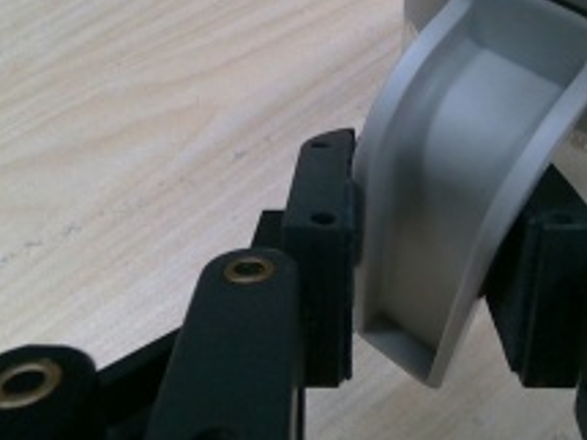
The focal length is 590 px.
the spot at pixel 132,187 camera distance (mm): 182
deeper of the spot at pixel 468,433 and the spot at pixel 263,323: spot at pixel 468,433
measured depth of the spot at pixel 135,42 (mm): 212
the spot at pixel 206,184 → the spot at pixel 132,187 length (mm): 22
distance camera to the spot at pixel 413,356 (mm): 106
